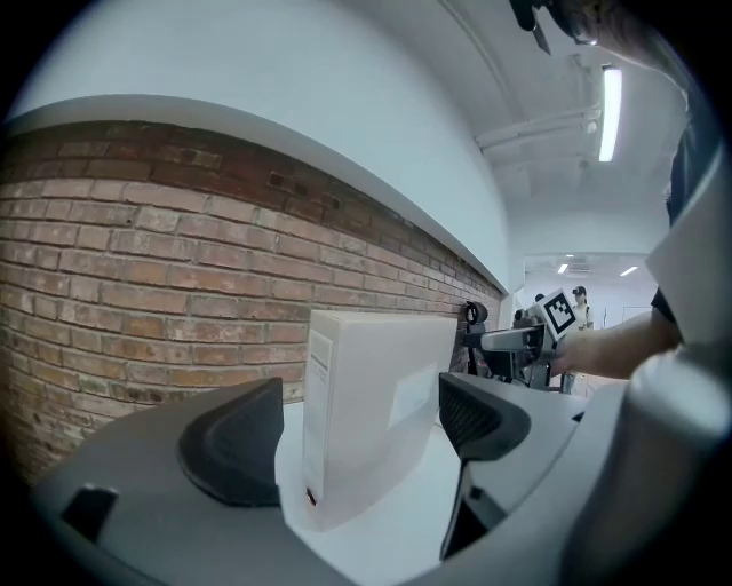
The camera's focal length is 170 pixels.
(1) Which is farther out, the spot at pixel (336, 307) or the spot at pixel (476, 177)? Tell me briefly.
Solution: the spot at pixel (476, 177)
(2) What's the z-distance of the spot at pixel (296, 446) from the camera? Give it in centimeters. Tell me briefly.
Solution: It's about 29.3 cm away.
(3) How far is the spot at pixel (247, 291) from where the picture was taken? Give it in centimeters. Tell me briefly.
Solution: The depth is 37.8 cm.
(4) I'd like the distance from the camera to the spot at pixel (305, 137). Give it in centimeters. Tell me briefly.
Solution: Maybe 30.2 cm.
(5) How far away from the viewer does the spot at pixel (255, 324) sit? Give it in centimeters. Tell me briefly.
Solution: It's roughly 39.1 cm from the lens.
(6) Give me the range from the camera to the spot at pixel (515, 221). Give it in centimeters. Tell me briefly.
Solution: Its depth is about 227.0 cm.
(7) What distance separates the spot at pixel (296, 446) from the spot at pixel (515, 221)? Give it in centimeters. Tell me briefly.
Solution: Close to 377.7 cm.
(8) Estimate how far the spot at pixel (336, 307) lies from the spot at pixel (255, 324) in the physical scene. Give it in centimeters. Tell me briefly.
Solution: Best guess: 24.0 cm.
